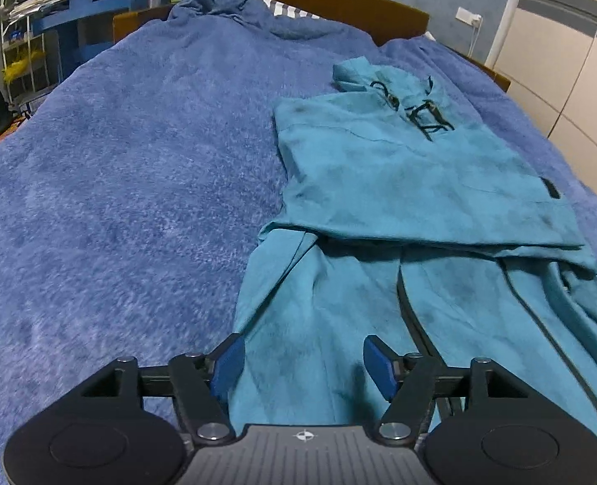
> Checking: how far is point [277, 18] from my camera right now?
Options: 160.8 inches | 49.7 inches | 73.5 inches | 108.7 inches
49.7 inches
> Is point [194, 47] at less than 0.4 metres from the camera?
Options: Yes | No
No
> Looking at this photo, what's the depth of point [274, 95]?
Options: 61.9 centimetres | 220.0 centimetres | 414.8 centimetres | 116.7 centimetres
61.9 centimetres
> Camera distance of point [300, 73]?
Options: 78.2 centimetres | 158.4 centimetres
78.2 centimetres
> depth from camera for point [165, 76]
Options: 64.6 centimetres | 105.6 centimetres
64.6 centimetres
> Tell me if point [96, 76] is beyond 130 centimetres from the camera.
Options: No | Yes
No
